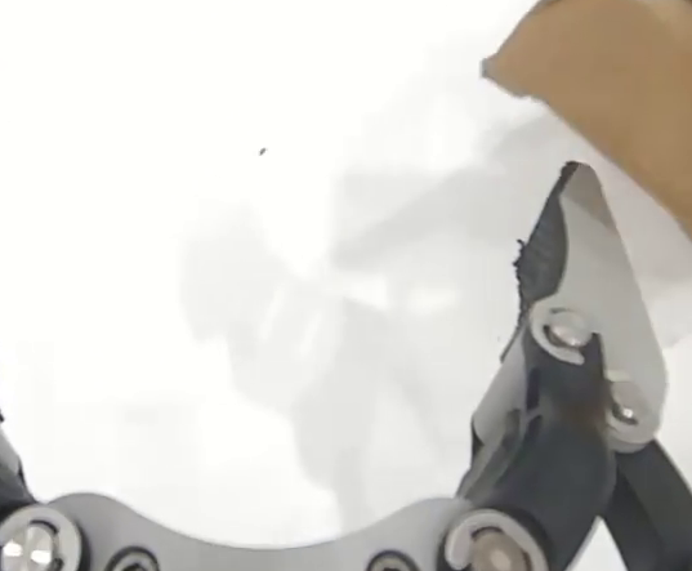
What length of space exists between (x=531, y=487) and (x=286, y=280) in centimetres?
16.1

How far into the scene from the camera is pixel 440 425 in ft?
0.739

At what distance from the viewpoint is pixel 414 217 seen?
23.0 centimetres

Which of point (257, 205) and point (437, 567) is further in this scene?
point (257, 205)

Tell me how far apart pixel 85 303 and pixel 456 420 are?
141 millimetres

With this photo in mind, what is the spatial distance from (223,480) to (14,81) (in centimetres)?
18.5

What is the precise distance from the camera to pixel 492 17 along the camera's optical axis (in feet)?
0.761

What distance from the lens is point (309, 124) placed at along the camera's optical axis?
23.4 centimetres

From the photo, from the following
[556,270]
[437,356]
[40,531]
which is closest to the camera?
[40,531]

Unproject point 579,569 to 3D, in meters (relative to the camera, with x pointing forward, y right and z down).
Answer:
(0.220, 0.071, 0.086)

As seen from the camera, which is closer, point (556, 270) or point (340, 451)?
point (556, 270)

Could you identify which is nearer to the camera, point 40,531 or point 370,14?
point 40,531

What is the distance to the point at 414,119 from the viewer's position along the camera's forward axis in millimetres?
232

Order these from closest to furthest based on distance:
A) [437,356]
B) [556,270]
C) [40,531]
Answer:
[40,531], [556,270], [437,356]

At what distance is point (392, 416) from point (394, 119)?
106mm

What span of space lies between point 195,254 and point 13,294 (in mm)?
78

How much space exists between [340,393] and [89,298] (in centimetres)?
10.2

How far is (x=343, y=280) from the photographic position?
0.230m

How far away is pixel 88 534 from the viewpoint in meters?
0.065

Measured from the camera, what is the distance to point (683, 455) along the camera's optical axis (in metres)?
0.220

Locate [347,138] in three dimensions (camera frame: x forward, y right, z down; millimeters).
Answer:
(233, 1, -55)

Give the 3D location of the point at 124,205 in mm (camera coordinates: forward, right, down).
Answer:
(238, -88, -30)

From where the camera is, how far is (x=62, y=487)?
0.763 feet
